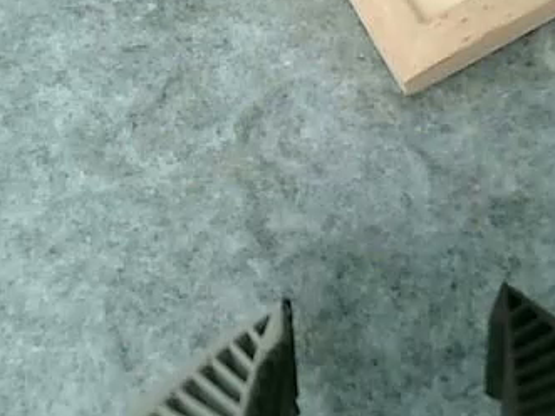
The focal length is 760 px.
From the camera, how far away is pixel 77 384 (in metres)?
0.15

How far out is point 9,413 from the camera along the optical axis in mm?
150

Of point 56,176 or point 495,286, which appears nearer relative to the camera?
point 495,286

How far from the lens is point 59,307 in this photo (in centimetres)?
15.2

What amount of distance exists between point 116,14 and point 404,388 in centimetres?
9.7

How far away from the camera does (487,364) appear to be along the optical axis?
0.12 meters

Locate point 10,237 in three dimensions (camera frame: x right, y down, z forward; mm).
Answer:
(-53, 6, 159)

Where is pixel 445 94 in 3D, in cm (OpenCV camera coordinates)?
(3.1, -2.1, 13.9)

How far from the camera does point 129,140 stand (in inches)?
6.15

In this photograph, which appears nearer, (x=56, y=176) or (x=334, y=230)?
(x=334, y=230)

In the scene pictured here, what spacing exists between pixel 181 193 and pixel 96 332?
31mm

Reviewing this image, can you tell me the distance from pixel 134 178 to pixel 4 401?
4.8cm

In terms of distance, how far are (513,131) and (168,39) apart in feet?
0.24

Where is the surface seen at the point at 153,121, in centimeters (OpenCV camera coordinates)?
(-2.4, -1.7, 15.6)

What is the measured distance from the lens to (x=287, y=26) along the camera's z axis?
0.15m

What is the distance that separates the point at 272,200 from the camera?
144mm

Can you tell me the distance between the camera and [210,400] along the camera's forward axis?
10.3 cm

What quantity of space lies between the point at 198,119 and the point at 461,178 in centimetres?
5.3

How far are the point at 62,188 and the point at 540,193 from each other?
0.09 metres

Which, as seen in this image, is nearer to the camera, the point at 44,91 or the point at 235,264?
the point at 235,264

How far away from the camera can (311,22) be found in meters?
0.15
